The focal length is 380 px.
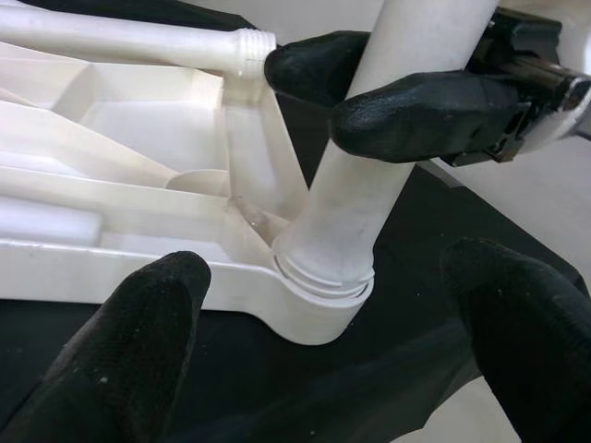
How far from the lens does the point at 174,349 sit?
7.6 cm

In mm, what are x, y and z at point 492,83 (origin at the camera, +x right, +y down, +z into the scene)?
(65, -46, 126)

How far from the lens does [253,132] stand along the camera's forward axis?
38.6cm

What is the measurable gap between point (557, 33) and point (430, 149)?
0.259 ft

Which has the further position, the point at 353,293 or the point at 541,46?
the point at 353,293

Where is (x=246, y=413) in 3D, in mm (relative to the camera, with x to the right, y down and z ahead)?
(-27, 101, 196)

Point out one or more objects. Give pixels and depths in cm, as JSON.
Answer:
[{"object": "leg", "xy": [369, 184], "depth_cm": 17.4}, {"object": "socket", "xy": [318, 300], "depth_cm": 21.0}]

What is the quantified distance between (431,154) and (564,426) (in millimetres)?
81

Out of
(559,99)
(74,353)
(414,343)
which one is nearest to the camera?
(74,353)

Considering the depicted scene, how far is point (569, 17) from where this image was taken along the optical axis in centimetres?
14.5

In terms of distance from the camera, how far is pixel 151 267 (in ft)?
0.269

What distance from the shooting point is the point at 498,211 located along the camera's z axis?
1.633 ft

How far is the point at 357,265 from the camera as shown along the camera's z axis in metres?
0.207

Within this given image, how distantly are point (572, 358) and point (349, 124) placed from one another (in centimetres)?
7.2

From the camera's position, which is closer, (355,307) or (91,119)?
(355,307)

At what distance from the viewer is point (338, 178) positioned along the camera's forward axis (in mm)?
178

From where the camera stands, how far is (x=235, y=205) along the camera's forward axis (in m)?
0.238

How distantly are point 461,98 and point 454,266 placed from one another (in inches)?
2.20
